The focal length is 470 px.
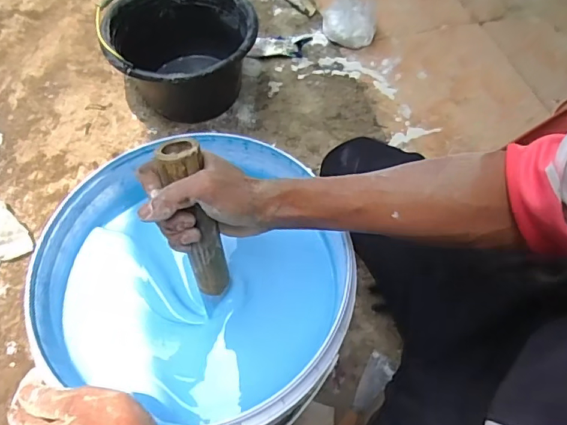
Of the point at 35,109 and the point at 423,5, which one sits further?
the point at 423,5

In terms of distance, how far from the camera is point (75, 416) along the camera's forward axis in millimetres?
372

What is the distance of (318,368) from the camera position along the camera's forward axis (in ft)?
1.430

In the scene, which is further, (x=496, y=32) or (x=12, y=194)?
(x=496, y=32)

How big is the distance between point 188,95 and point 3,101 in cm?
40.6

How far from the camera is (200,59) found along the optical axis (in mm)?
1111

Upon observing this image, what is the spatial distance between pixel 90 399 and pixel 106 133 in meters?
0.736

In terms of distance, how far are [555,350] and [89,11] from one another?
125.0cm

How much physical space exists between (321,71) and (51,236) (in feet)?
2.554

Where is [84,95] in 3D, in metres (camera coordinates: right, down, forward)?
(-0.446, -0.268, 1.067)

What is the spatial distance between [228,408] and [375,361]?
340 millimetres

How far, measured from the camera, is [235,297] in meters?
0.518

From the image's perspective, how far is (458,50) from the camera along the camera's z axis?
3.806ft

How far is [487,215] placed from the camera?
1.282ft

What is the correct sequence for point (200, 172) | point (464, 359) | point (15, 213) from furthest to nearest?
1. point (15, 213)
2. point (464, 359)
3. point (200, 172)

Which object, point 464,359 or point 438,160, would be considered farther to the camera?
point 464,359

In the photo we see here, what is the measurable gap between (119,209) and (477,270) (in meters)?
0.421

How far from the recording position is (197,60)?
1.114 metres

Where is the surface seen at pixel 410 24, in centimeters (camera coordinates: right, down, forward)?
(33.6, -49.8, 119.1)

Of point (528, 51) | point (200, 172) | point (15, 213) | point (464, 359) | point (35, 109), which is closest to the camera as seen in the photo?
point (200, 172)

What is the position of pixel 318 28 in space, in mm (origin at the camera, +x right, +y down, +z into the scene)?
(92, -480, 1181)

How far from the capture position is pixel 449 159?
0.409m

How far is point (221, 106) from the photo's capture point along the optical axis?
105.7 centimetres
